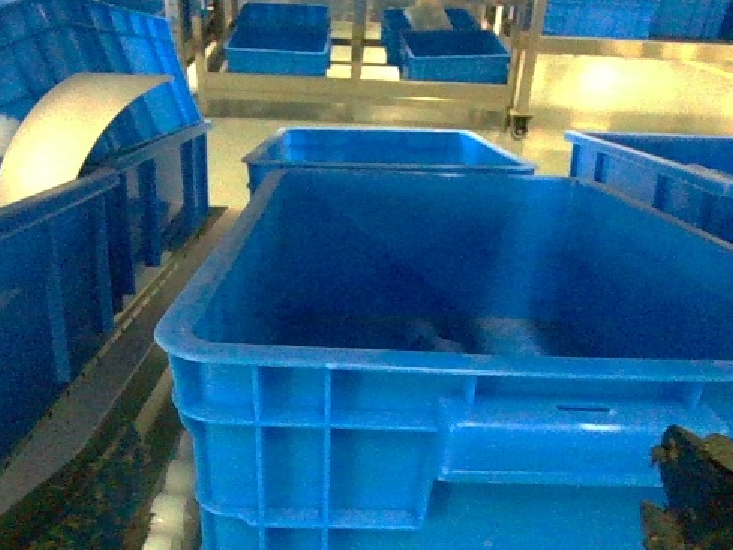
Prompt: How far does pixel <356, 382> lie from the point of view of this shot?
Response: About 21.4 cm

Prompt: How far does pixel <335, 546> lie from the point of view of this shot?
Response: About 24.4 cm

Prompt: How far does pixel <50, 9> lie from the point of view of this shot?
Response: About 58.5 cm

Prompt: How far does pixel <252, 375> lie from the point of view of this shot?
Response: About 21.3 cm

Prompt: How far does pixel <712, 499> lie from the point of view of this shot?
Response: About 8.4 cm

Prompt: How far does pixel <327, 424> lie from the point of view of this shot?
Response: About 21.7 cm

